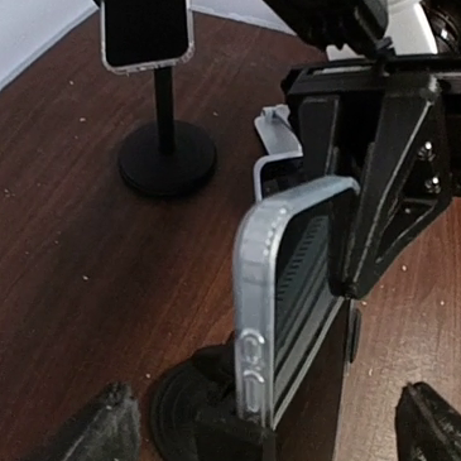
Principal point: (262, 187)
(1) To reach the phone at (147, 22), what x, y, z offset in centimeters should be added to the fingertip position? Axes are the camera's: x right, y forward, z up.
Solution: -9.5, 22.2, 18.5
